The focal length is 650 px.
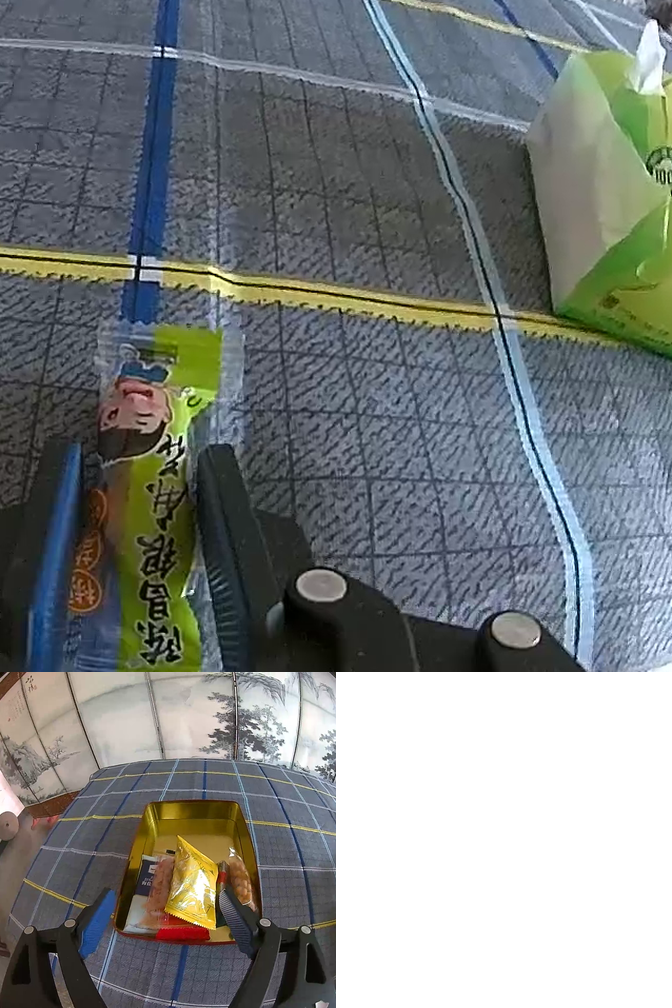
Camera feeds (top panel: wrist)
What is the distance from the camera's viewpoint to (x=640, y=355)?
0.201 metres

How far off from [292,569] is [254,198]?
126 mm

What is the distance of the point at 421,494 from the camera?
0.145 m

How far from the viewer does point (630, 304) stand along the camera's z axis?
0.183m

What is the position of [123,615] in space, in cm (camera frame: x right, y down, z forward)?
(-3.3, 4.8, 9.9)

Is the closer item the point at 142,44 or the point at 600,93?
the point at 600,93

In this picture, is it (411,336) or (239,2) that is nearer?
(411,336)

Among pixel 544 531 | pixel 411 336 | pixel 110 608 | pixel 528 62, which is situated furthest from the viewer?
pixel 528 62

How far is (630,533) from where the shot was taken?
0.156m

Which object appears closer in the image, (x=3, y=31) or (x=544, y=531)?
(x=544, y=531)

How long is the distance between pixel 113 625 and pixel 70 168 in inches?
5.13

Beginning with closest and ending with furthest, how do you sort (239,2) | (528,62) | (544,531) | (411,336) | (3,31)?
(544,531) → (411,336) → (3,31) → (239,2) → (528,62)

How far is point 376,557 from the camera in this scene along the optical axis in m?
0.132

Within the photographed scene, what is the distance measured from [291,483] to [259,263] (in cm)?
6.3

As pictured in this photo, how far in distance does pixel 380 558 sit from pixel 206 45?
0.199 meters

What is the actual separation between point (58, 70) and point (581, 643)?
0.237 metres

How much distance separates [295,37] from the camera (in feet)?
0.848

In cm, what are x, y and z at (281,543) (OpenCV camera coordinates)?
(-0.7, 3.0, 9.0)

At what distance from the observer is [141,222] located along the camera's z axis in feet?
0.548

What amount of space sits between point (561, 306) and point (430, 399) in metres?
0.062

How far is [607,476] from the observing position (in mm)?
166

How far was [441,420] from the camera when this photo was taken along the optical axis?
160mm

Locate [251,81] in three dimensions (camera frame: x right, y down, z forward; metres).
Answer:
(-0.028, -0.094, 0.226)
